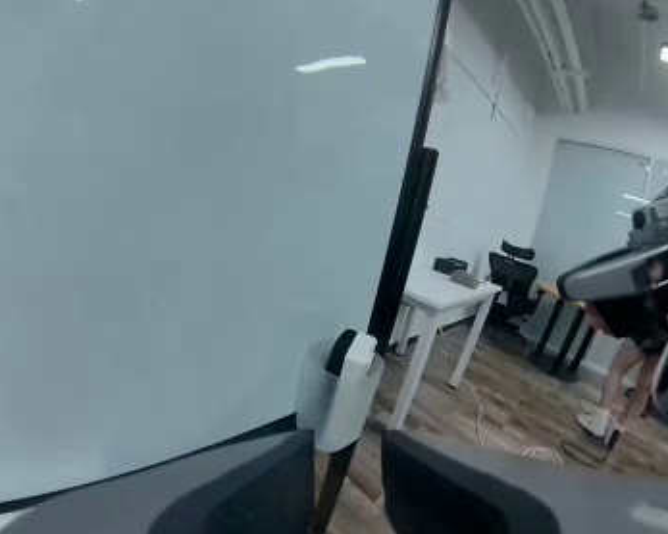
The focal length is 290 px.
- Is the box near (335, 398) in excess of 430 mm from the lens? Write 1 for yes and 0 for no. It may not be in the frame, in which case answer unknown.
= 0
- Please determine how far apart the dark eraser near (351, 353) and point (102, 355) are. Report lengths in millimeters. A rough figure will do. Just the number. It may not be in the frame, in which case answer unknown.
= 195
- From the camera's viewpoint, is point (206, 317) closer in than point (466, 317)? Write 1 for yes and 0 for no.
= 1
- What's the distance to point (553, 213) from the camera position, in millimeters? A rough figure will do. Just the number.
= 2917
